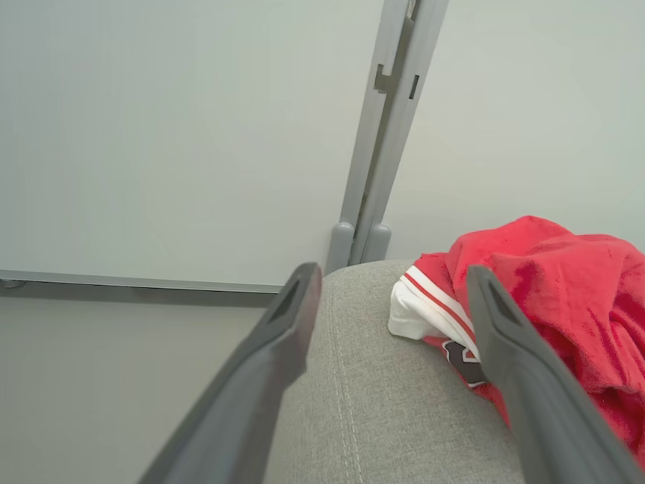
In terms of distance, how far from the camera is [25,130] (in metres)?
0.58

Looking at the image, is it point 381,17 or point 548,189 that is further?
point 548,189

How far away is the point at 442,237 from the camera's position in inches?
28.30

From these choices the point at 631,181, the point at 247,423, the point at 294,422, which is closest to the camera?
the point at 247,423

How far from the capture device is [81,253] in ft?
2.27

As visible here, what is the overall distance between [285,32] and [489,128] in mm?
350

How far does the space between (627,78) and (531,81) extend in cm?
17.7

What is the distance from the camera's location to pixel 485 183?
65.6cm

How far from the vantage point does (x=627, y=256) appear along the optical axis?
0.615 feet

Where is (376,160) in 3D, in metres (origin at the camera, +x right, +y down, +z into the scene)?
(0.094, -0.141, 0.635)

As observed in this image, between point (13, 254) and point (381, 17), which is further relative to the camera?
point (13, 254)

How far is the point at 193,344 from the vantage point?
28.00 inches

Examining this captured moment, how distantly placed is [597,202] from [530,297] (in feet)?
2.28

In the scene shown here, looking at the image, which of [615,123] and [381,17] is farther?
[615,123]

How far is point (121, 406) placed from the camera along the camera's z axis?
59.1 centimetres

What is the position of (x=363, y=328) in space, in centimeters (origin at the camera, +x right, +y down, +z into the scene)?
(3.6, 7.6, 31.4)

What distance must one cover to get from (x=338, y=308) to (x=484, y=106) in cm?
44.6

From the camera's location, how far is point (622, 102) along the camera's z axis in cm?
57.2

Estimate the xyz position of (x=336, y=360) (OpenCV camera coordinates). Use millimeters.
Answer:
(12, 98, 297)

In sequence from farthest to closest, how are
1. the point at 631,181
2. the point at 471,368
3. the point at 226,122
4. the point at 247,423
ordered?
1. the point at 631,181
2. the point at 226,122
3. the point at 471,368
4. the point at 247,423

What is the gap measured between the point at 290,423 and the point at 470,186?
1.761 ft

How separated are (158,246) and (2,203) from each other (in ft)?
0.76

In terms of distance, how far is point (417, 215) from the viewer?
2.261 ft
